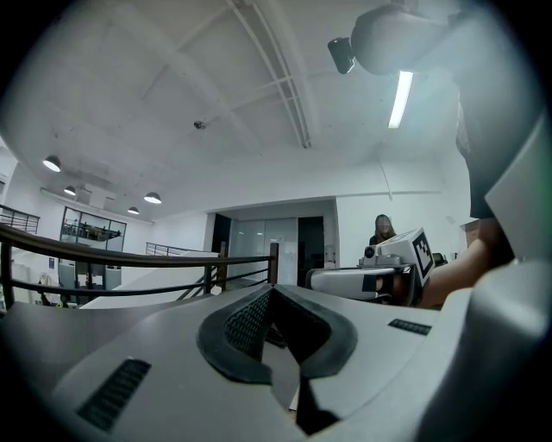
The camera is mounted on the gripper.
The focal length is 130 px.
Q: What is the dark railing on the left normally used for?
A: A railing like that is normally used to keep people from falling over an edge and to give them something to hold.
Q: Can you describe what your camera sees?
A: I'm looking across a bright indoor space with white walls, a high white ceiling and dark railings on the left. A pale gripper with dark, textured fingers fills the lower part of the view. On the right, someone with long hair is in the background near some equipment and a black-and-white patterned marker.
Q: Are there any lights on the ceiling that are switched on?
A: Yes, there are lit lights overhead, including a bright tube-shaped one.
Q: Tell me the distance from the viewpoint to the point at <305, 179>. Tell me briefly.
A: Its depth is about 2.64 meters.
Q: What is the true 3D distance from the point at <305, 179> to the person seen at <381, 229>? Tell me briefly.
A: That's roughly 1.78 meters.
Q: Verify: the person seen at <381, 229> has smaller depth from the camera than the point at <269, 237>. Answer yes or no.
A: Yes.
